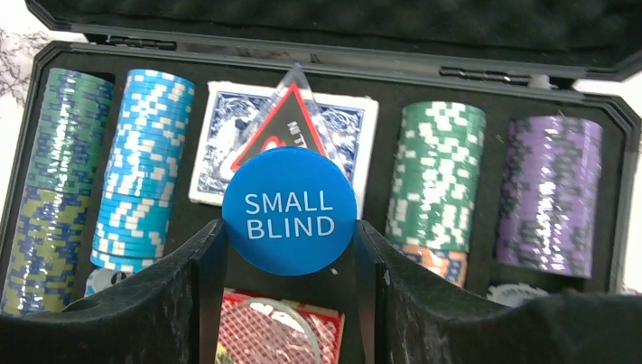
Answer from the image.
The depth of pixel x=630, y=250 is 0.228 m.
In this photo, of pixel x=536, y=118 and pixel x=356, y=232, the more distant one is pixel x=536, y=118.
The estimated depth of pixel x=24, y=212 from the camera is 0.207 m.
